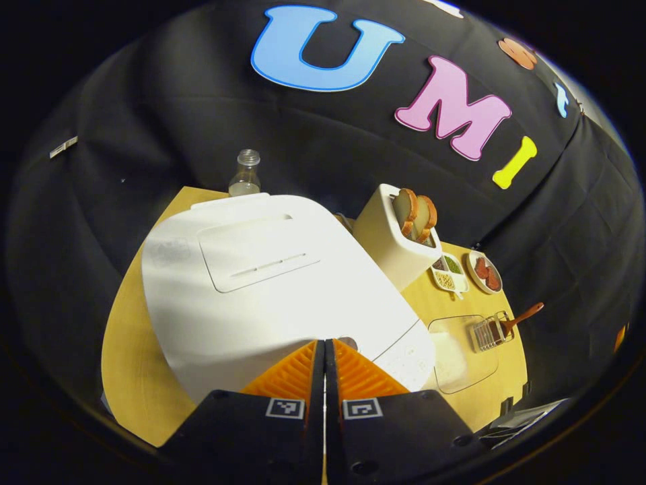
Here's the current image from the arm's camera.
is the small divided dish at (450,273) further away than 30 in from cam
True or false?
false
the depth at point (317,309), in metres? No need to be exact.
The depth is 0.18 m.
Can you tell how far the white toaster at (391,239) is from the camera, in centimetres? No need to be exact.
Roughly 38 cm.
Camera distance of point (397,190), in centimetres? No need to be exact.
Looks like 51 cm.
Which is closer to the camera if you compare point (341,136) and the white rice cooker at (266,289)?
Closer: the white rice cooker at (266,289)
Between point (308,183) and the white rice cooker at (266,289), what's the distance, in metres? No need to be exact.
About 0.45 m, straight-line.
